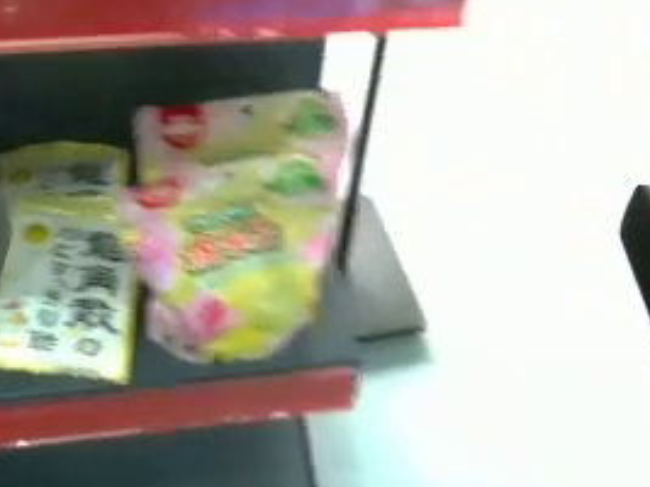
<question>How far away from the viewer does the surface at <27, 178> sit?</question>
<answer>0.78 m.</answer>
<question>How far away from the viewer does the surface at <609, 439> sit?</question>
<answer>1.48 m.</answer>
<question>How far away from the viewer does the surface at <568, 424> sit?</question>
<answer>1.48 m.</answer>
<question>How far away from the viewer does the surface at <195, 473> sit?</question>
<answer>1.07 m.</answer>
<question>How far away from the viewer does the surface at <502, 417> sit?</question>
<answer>1.46 m.</answer>
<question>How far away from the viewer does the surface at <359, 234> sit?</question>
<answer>1.54 m.</answer>
